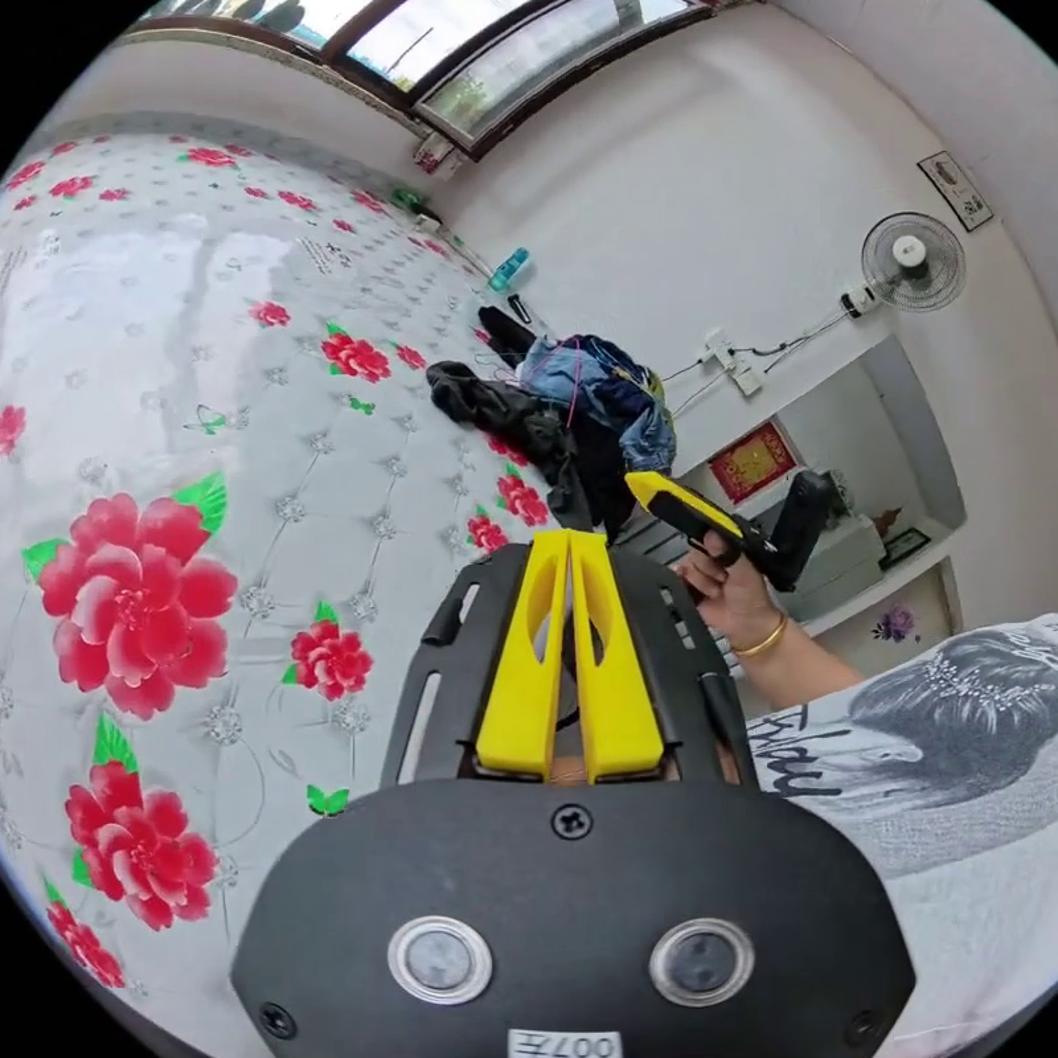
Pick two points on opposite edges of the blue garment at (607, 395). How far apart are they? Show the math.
True size ≈ 55.2 cm
Edge pixels: (535, 340), (675, 447)
Apparent size = √((675 − 535)² + (447 − 340)²) = 176 px
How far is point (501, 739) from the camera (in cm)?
6.3
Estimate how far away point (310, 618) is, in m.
0.29
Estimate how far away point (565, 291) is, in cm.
153.9
